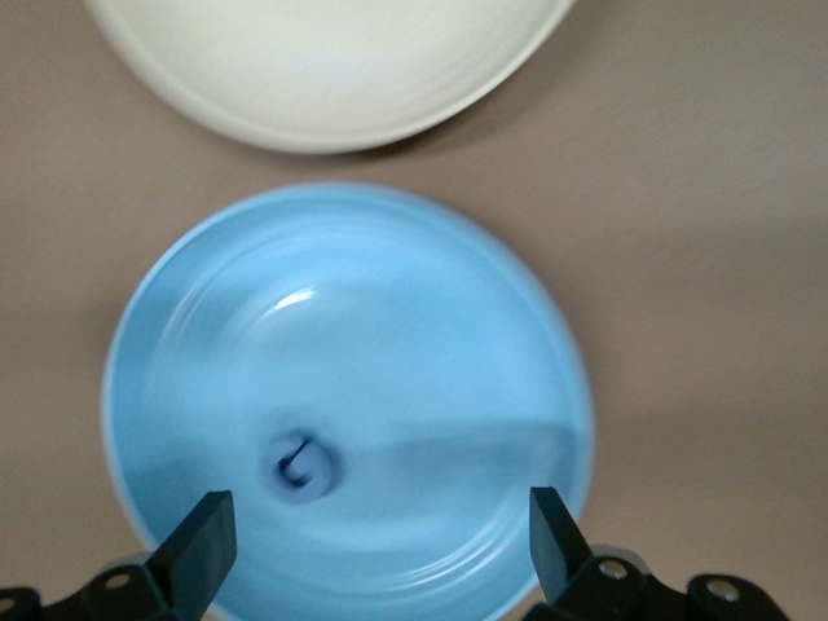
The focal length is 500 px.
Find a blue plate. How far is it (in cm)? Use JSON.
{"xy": [338, 356], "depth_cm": 21.7}
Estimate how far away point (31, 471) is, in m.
0.255
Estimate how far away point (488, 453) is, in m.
0.210
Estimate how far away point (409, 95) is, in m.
0.191
